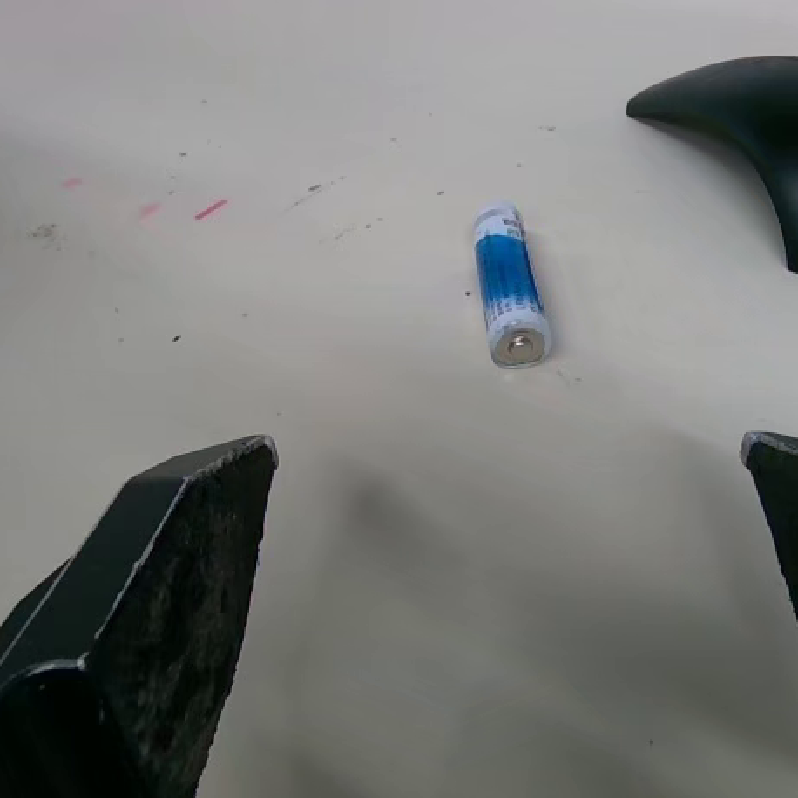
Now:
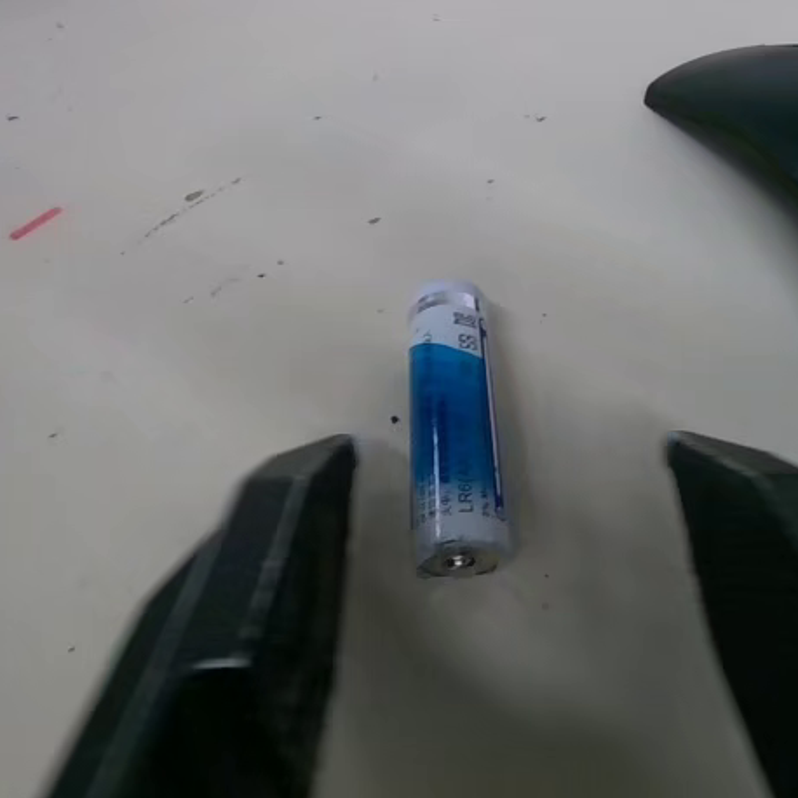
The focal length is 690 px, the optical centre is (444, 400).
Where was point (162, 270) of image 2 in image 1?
[301, 230]
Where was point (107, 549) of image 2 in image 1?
[292, 369]
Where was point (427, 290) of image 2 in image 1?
[484, 211]
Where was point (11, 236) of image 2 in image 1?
[195, 217]
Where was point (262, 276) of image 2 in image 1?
[368, 226]
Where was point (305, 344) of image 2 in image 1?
[405, 261]
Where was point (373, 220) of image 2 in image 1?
[439, 192]
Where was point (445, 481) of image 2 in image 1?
[506, 297]
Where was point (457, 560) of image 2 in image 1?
[517, 341]
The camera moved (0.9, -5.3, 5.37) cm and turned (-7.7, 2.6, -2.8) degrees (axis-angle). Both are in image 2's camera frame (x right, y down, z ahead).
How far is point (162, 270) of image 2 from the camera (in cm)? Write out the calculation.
Match in image 1: (301, 230)
Lens distortion: small
Without the rotation = (301, 230) rotated by (7.7, -2.6, 2.8) degrees = (272, 117)
Parallax in y = 117 − 270 = -153 px
Pixels from centre = 117 − 400 = -283 px
Depth = (focal length × move down − pixels from centre × move ahead) ÷ parallax = (690 × (-5.3) − (-283) × 5.37) ÷ (-153) = (-3657 − (-1519.71)) ÷ (-153) = -2137.29 ÷ (-153) = 14.0 cm
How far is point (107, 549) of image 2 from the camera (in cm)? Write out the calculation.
Match in image 1: (292, 369)
Lens distortion: small
Without the rotation = (292, 369) rotated by (7.7, -2.6, 2.8) degrees = (260, 266)
Parallax in y = 266 − 549 = -283 px
Pixels from centre = 266 − 400 = -134 px
Depth = (focal length × move down − pixels from centre × move ahead) ÷ parallax = (690 × (-5.3) − (-134) × 5.37) ÷ (-283) = (-3657 − (-719.58)) ÷ (-283) = -2937.42 ÷ (-283) = 10.4 cm
